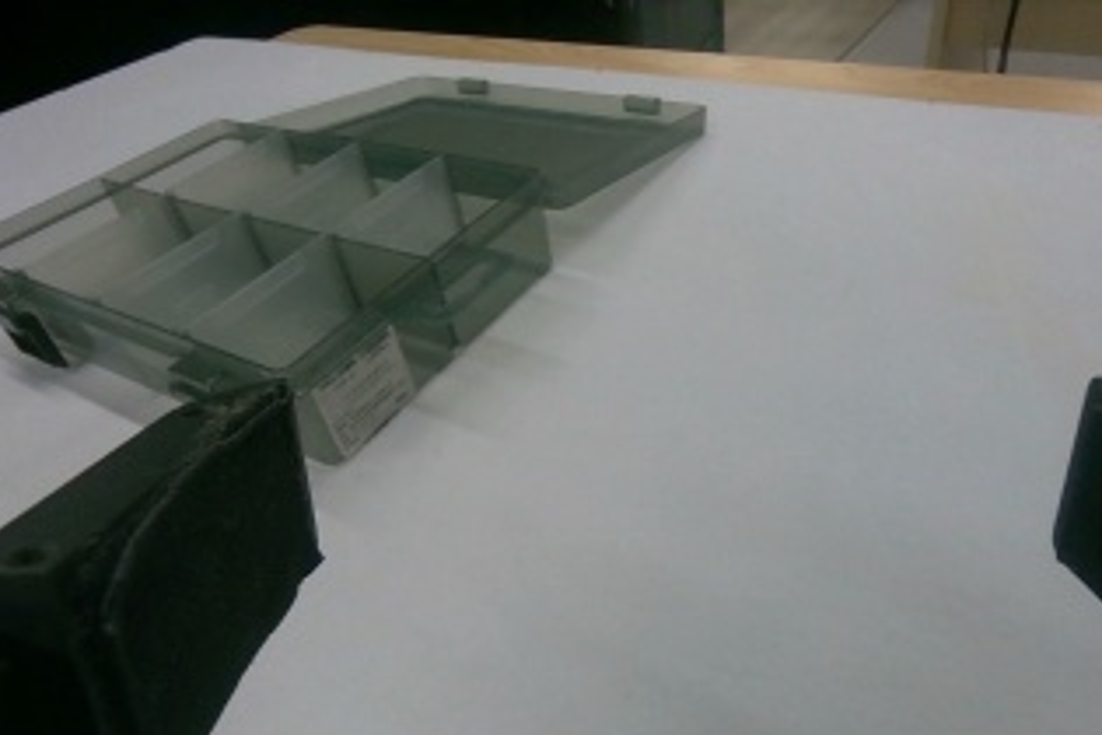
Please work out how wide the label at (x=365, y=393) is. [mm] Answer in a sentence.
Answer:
The real width of the label at (x=365, y=393) is roughly 34 mm.
